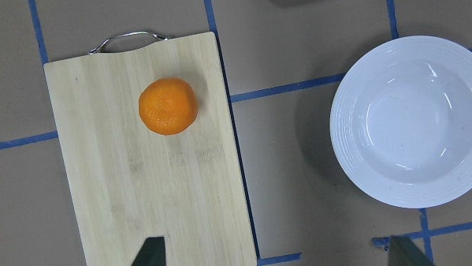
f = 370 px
I need to center on the orange at (167, 103). Shift left or right? left
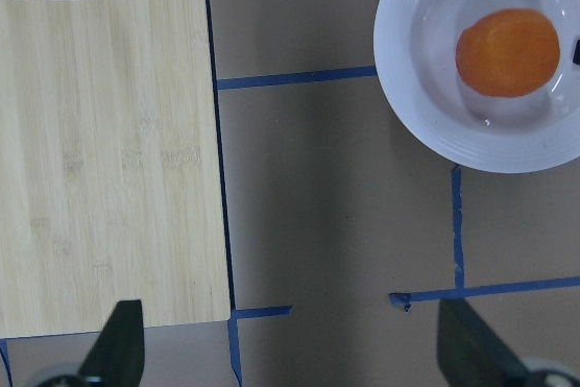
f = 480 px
I need to center on the orange at (507, 57). Shift left or right? right
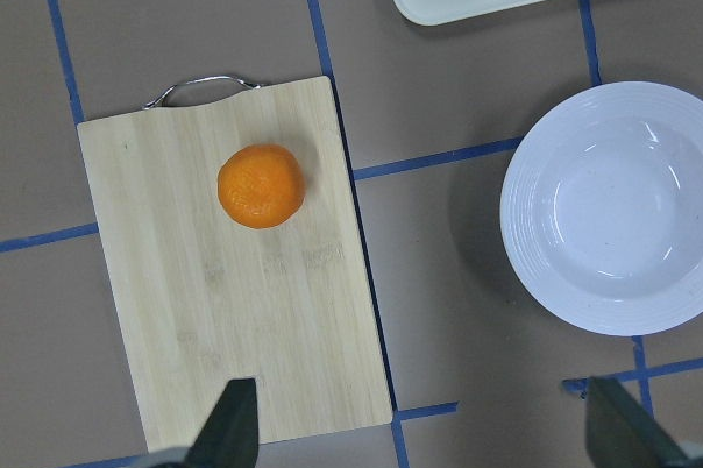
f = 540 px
I need to center on the orange at (260, 181). Shift left or right? left
